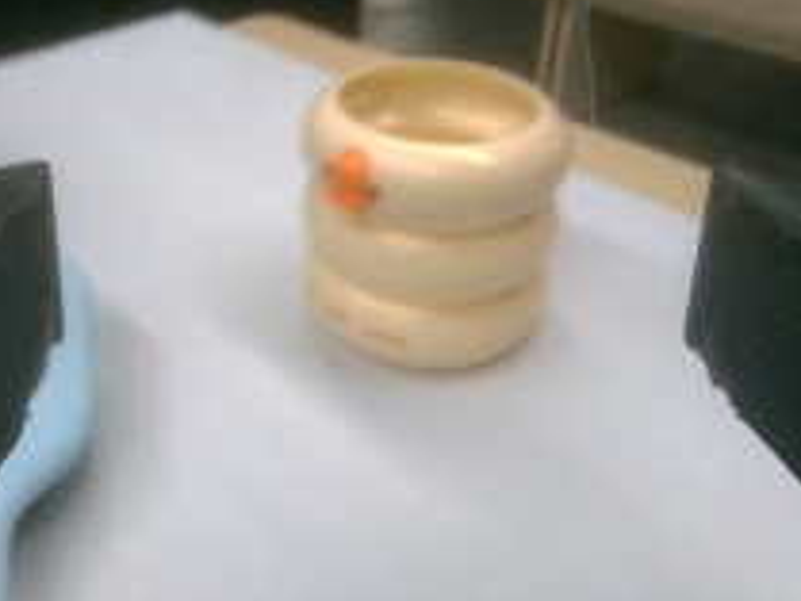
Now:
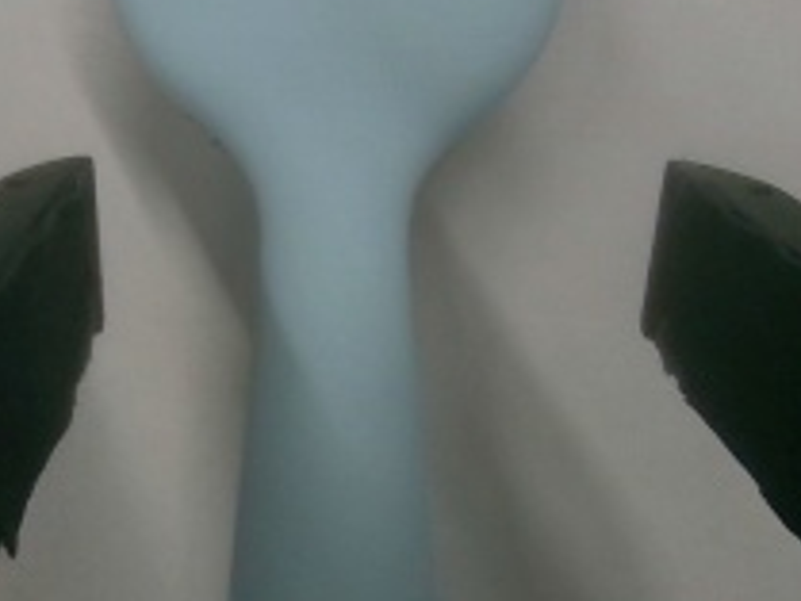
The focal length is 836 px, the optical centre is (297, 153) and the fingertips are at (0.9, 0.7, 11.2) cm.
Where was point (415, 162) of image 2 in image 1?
[16, 500]
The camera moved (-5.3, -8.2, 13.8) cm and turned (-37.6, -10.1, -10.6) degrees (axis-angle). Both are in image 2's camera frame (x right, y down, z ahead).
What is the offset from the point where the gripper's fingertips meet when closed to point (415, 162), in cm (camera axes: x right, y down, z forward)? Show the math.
In image 1: (16, 500)
Lens distortion: small
Corrected for the turn = (16, 500) rotated by (37.6, 10.1, 10.6) degrees = (178, -113)
Disparity in y = -113 - 162 = -275 px
Pixels from centre = -113 - 153 = -266 px
Depth = (focal length * move down - pixels from centre * move ahead) / disparity = (836 * (-8.2) - (-266) * 13.8) / (-275) = (-6855.2 - (-3670.8)) / (-275) = -3184.4 / (-275) = 11.6 cm
Right of the camera = (x - centre x) * depth / focal length = (415 - 297) * 11.6 / 836 = 1.6 cm
Down from the camera = (y - centre y) * depth / focal length = (162 - 153) * 11.6 / 836 = 0.1 cm
From the fingertips = (right, down, depth) - fingertips = (1.6, 0.1, 11.6) - (0.9, 0.7, 11.2) = (0.7, -0.6, 0.4) cm
Between the fingers? maybe
